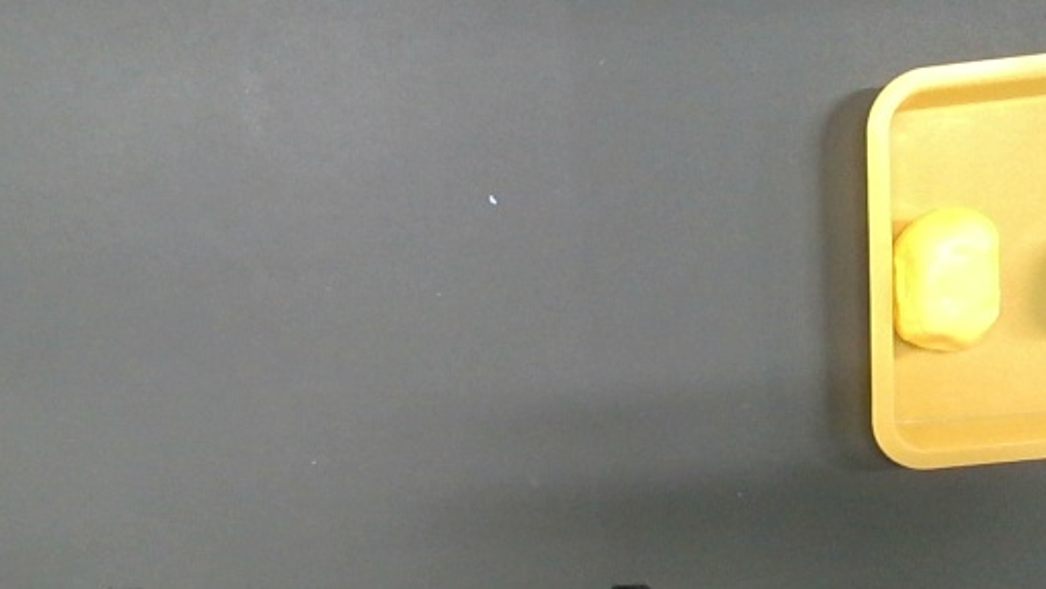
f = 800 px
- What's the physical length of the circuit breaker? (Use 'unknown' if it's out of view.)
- unknown
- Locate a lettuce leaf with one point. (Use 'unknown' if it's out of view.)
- unknown
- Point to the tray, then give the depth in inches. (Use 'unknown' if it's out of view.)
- (1001, 126), 20.5 inches
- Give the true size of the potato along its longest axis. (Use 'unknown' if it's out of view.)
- 3.6 inches, roughly.
